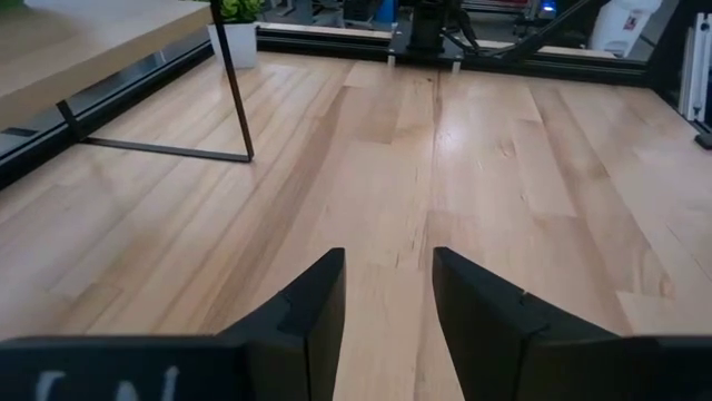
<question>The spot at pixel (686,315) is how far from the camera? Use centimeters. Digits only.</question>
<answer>25.0</answer>
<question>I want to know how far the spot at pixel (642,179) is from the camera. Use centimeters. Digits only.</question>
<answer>37.4</answer>
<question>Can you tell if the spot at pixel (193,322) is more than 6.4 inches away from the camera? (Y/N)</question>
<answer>Y</answer>
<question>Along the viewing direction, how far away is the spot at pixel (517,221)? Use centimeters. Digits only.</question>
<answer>32.0</answer>
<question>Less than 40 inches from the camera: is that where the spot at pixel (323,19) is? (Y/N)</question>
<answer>N</answer>
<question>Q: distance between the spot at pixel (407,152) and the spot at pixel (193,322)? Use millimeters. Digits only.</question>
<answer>269</answer>
